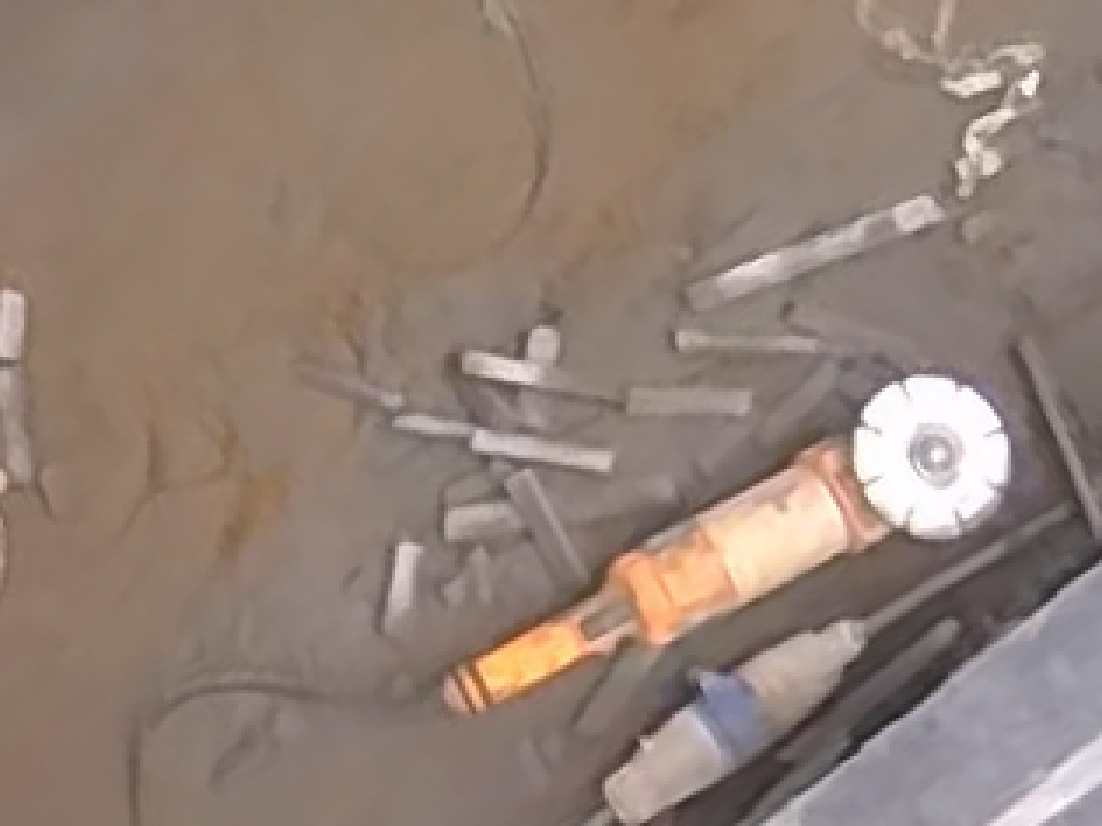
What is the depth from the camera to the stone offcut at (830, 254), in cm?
141.3
